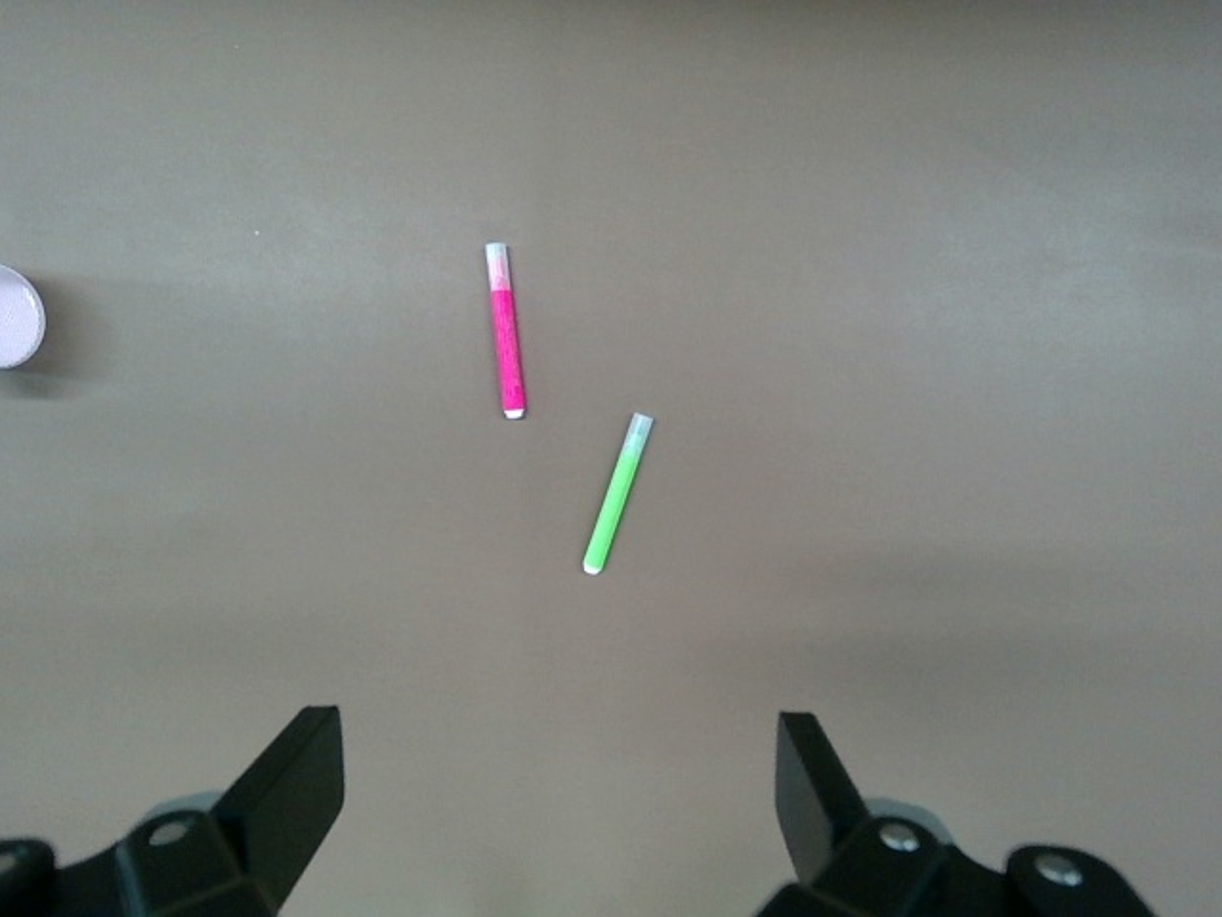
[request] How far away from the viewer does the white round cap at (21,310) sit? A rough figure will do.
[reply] Maybe 22 inches.
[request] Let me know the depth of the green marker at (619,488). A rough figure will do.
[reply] Close to 23 inches.
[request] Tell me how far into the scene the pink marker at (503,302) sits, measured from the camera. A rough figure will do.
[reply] Approximately 22 inches.
